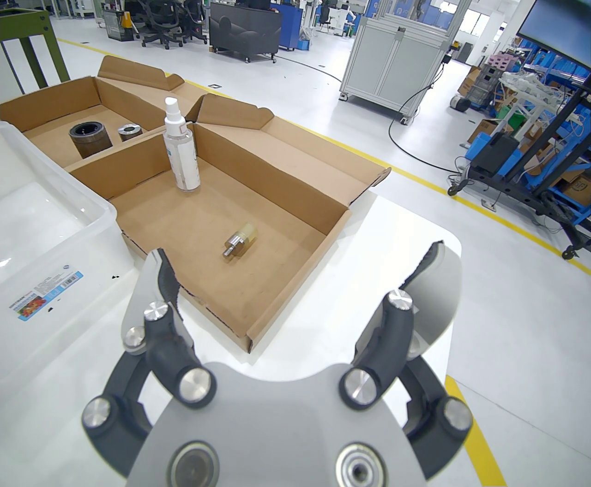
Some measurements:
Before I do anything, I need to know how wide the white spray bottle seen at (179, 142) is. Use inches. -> For the white spray bottle seen at (179, 142), the width is 1.6 inches.
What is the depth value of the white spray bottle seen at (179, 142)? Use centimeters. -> From where the picture was taken, the white spray bottle seen at (179, 142) is about 31.5 centimeters away.
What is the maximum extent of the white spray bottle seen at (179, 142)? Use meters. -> Taking its longest dimension, the white spray bottle seen at (179, 142) measures about 0.143 meters.
